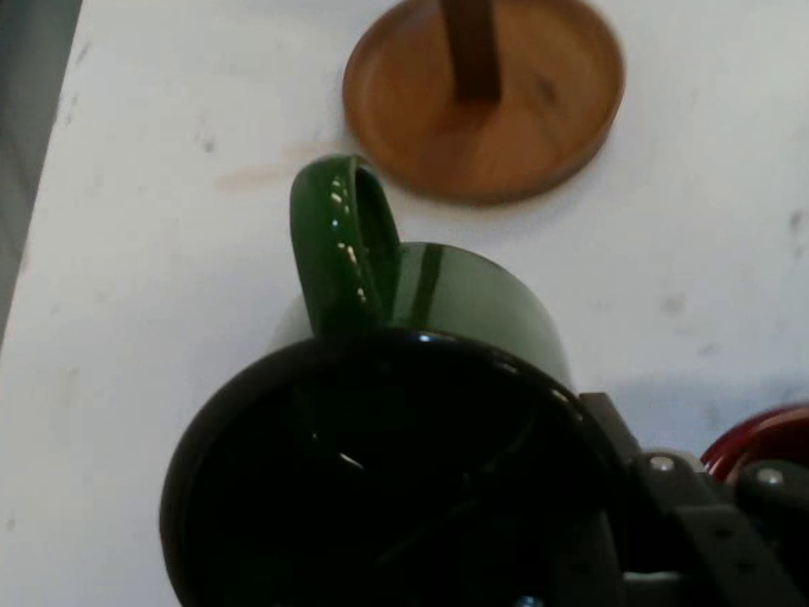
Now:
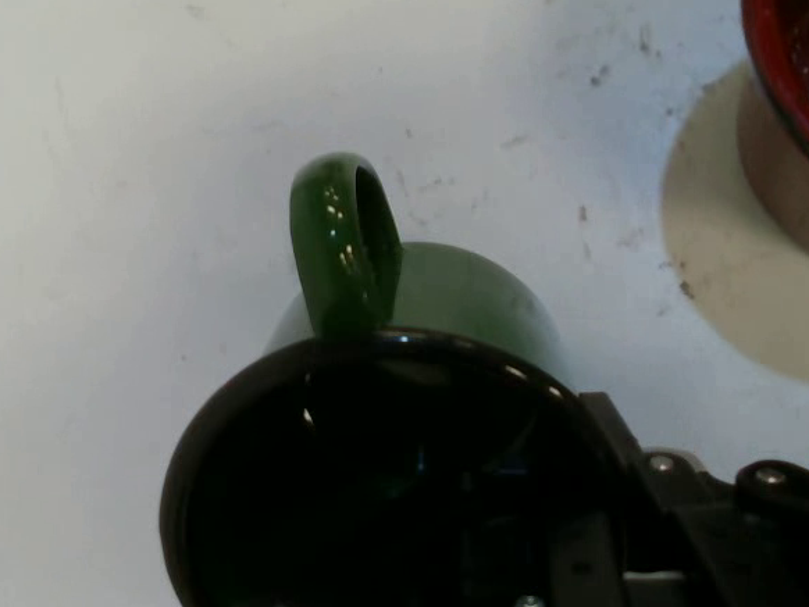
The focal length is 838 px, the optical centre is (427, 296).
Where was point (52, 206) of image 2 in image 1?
[159, 475]
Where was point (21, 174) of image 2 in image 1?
[144, 443]
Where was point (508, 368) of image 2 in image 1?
moved
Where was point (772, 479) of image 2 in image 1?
on the gripper
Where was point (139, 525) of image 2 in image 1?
out of view
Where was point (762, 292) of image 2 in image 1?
out of view
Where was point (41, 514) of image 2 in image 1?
out of view
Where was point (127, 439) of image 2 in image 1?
out of view
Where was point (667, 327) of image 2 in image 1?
out of view
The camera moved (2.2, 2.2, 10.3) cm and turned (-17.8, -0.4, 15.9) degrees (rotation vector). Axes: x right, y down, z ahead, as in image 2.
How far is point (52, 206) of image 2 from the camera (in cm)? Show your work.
Same point in image 1: (159, 475)
Lens distortion: small
Corrected for the turn = (159, 475) rotated by (17.8, 0.4, -15.9) degrees = (195, 279)
Shift in x = 195 - 52 = 143 px
Pixels from centre = 195 - 427 = -232 px
Depth = (focal length * move right - pixels from centre * move ahead) / shift = (838 * 2.2 - (-232) * 10.3) / 143 = (1843.6 - (-2389.6)) / 143 = 4233.2 / 143 = 29.6 cm
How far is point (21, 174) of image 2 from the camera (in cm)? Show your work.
Same point in image 1: (144, 443)
Lens distortion: small
Corrected for the turn = (144, 443) rotated by (17.8, 0.4, -15.9) degrees = (170, 254)
Shift in x = 170 - 21 = 149 px
Pixels from centre = 170 - 427 = -257 px
Depth = (focal length * move right - pixels from centre * move ahead) / shift = (838 * 2.2 - (-257) * 10.3) / 149 = (1843.6 - (-2647.1)) / 149 = 4490.7 / 149 = 30.1 cm
